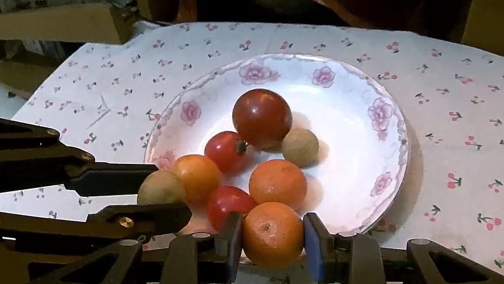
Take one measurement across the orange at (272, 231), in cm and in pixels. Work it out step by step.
Physical size ~ 2.8 cm
Edge pixels: (272, 202), (272, 269)
Apparent size = 269 - 202 = 67 px
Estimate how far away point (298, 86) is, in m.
0.281
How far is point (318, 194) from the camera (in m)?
0.219
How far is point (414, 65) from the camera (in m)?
0.298
